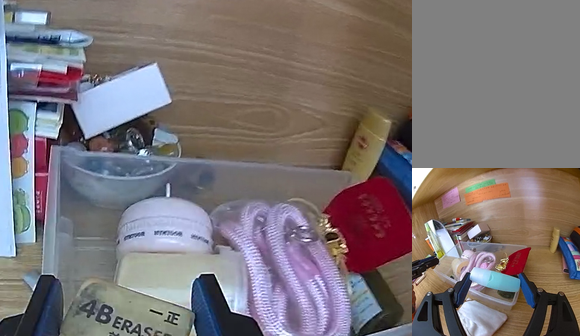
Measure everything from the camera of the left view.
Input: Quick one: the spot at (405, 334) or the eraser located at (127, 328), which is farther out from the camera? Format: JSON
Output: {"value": "spot at (405, 334)"}
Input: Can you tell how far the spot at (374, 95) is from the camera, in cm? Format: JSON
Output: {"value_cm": 45.9}
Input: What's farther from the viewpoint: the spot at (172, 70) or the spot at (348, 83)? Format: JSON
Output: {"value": "spot at (348, 83)"}
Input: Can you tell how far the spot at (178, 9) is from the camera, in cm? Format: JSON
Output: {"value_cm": 31.8}
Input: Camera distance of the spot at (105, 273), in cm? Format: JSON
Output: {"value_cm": 24.4}
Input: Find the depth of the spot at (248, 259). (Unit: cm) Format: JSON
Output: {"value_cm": 20.9}
